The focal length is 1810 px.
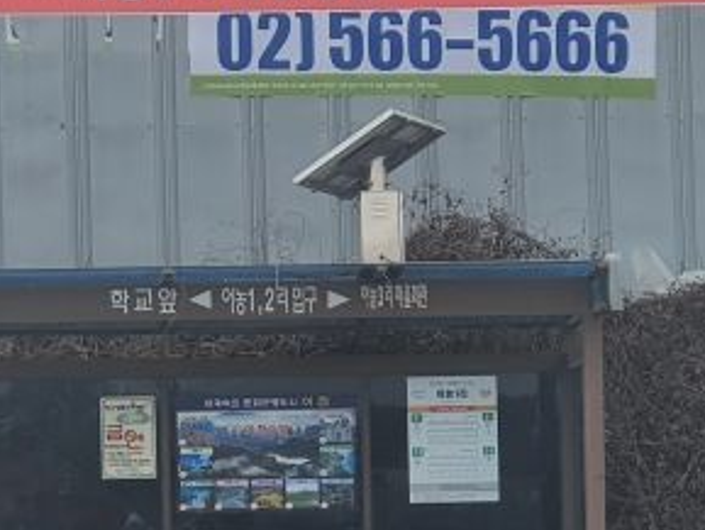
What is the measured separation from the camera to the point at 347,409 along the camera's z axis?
45.6ft

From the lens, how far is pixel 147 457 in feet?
45.1

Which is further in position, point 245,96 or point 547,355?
point 245,96

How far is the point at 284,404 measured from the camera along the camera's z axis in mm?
13865

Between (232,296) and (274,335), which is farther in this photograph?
(274,335)

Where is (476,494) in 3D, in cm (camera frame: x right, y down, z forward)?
(95, 176, 1390)

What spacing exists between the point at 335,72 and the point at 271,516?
4.45 m

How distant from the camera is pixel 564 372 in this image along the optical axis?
1390 cm

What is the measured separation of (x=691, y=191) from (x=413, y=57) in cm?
288

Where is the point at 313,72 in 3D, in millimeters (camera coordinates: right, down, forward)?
(-353, -1733, 16364)

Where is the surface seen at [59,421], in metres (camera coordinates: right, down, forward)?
(-2.24, 1.20, 13.81)

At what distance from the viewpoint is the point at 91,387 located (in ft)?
45.3

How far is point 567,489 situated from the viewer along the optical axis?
45.4 feet

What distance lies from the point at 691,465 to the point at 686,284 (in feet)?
6.16

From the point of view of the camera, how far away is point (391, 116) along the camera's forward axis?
12.4 meters

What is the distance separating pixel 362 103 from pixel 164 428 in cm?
416

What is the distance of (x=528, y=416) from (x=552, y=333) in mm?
1006

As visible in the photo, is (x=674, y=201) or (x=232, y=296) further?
(x=674, y=201)

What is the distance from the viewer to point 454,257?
51.4ft

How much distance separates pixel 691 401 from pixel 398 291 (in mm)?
3558

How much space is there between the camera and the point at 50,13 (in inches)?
608
